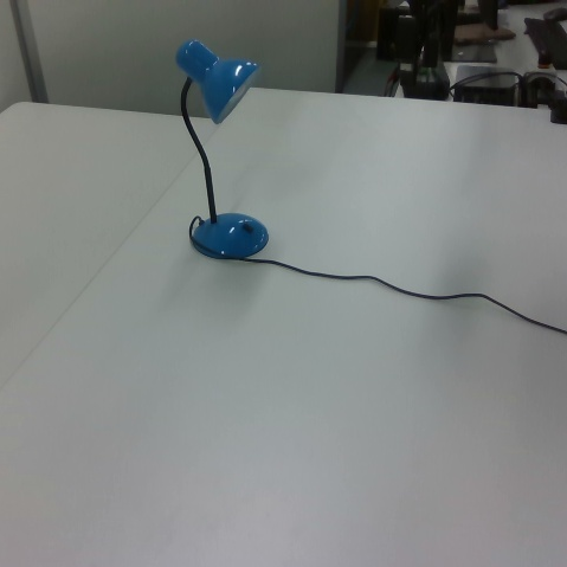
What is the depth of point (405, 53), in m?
1.013
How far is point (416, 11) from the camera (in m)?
1.009
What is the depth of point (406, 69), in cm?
104.1
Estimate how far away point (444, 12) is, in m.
1.081
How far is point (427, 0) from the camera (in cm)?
99.7
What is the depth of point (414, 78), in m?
1.047
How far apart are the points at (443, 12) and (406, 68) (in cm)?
12.4
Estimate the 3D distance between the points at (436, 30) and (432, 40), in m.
0.028
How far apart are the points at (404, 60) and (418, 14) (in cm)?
6.3
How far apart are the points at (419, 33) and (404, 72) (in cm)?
5.7
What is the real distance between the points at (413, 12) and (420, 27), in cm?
2.4
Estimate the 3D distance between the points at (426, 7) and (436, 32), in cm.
7.2
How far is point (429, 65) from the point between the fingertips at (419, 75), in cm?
4.3
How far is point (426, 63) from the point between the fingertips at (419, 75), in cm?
4.3
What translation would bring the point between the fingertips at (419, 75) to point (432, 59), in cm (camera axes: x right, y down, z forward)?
2.6, -3.0, 2.1
